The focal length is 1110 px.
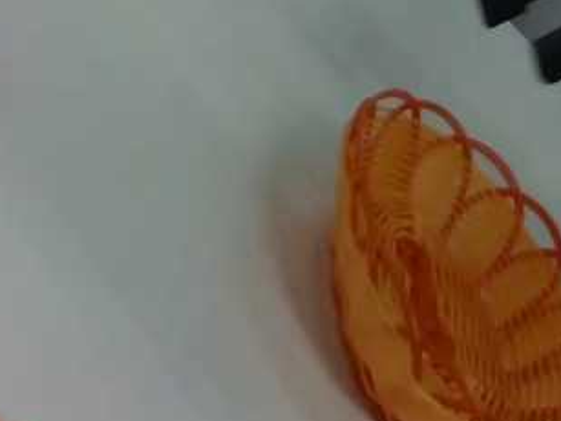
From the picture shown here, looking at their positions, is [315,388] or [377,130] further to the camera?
[377,130]

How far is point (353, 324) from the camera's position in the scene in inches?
15.25

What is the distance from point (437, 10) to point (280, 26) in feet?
0.686

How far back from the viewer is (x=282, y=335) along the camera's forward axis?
388 millimetres

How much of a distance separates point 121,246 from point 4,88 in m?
0.068

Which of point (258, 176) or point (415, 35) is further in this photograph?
point (415, 35)

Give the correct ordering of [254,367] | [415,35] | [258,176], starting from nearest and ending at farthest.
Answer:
[254,367], [258,176], [415,35]

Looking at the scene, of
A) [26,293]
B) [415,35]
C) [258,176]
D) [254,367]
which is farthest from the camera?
[415,35]

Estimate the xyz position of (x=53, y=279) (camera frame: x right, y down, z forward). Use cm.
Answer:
(-6.7, 2.0, 33.0)

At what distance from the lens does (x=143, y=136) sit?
0.409m

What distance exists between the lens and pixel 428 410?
1.196ft

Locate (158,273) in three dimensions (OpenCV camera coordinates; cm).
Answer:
(-4.0, 2.1, 36.4)

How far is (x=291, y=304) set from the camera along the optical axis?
40.4 cm

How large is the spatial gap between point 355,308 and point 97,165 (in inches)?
3.99

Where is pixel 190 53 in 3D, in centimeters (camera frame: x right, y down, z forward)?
(-3.8, -6.7, 47.2)

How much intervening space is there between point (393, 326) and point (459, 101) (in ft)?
0.971

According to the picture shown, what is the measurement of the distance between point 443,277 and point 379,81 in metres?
0.150

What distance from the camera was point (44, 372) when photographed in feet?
1.000

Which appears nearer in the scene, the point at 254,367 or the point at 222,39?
the point at 254,367

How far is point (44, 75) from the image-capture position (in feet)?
1.288

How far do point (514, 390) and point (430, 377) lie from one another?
0.081 m

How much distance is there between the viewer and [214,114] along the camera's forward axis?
1.489 feet

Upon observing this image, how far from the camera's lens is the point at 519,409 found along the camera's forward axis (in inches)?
17.14
